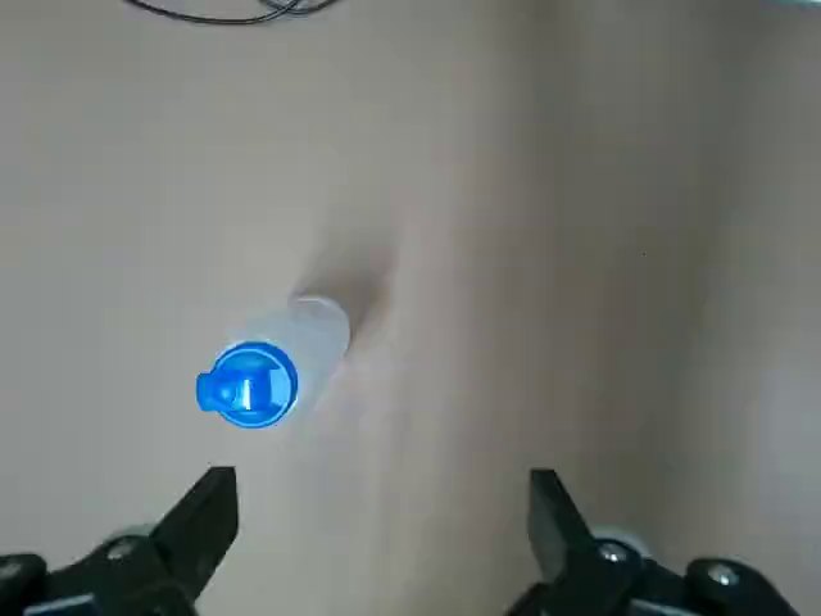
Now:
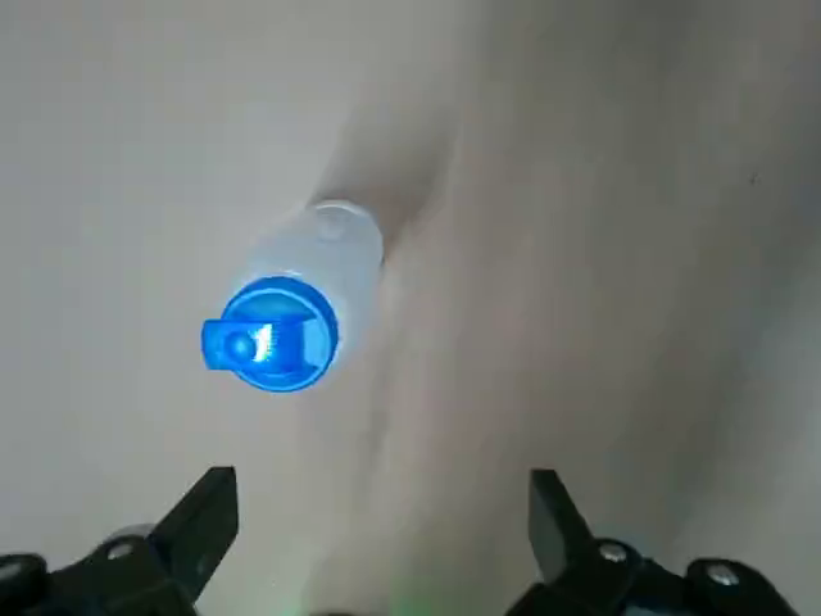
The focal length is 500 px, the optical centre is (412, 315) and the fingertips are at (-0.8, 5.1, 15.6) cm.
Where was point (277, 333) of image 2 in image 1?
[251, 381]
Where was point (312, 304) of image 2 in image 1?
[277, 360]
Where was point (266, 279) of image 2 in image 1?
[246, 343]
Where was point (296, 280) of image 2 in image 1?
[268, 344]
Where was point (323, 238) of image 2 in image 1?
[294, 319]
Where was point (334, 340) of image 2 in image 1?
[294, 385]
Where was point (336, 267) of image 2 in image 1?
[302, 337]
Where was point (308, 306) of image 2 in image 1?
[274, 360]
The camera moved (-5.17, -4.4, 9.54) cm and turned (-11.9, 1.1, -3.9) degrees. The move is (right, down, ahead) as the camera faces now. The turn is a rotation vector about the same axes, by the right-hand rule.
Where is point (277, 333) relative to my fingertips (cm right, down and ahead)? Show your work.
Same point in image 1: (251, 381)
Lens distortion: small
With the camera's turn undone = (251, 381) rotated by (11.9, -1.1, 3.9) degrees = (240, 265)
Shift in y = 265 − 333 = -68 px
Pixels from centre = 265 − 315 = -50 px
Depth = (focal length × move down − pixels from centre × move ahead) ÷ shift = (500 × (-4.4) − (-50) × 9.54) ÷ (-68) = (-2200 − (-477)) ÷ (-68) = -1723 ÷ (-68) = 25.3 cm
Right of the camera = (x − centre x) × depth ÷ focal length = (277 − 412) × 25.3 ÷ 500 = -6.8 cm
Down from the camera = (y − centre y) × depth ÷ focal length = (333 − 315) × 25.3 ÷ 500 = 0.9 cm
From the fingertips = (right, down, depth) − fingertips = (-6.8, 0.9, 25.3) − (-0.8, 5.1, 15.6) = (-6.0, -4.2, 9.7) cm
Between the fingers? no
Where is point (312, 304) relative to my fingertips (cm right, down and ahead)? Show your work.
Same point in image 1: (277, 360)
Lens distortion: small
With the camera's turn undone = (277, 360) rotated by (11.9, -1.1, 3.9) degrees = (267, 246)
Shift in y = 246 − 304 = -58 px
Pixels from centre = 246 − 315 = -69 px
Depth = (focal length × move down − pixels from centre × move ahead) ÷ shift = (500 × (-4.4) − (-69) × 9.54) ÷ (-58) = (-2200 − (-658.26)) ÷ (-58) = -1541.74 ÷ (-58) = 26.6 cm
Right of the camera = (x − centre x) × depth ÷ focal length = (312 − 412) × 26.6 ÷ 500 = -5.3 cm
Down from the camera = (y − centre y) × depth ÷ focal length = (304 − 315) × 26.6 ÷ 500 = -0.6 cm
From the fingertips = (right, down, depth) − fingertips = (-5.3, -0.6, 26.6) − (-0.8, 5.1, 15.6) = (-4.5, -5.7, 11.0) cm
Between the fingers? no
